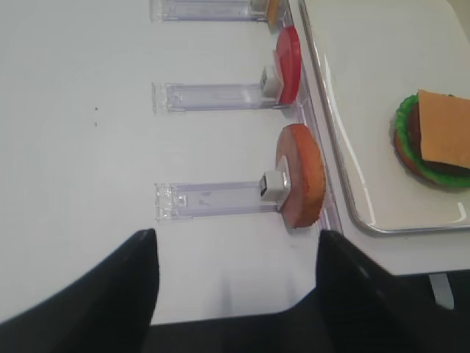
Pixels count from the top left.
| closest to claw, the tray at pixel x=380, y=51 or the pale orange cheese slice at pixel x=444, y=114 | the pale orange cheese slice |
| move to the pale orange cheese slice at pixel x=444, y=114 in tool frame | 225 mm to the right, then 26 mm down, then 274 mm forward |
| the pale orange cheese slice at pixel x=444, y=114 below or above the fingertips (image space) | above |
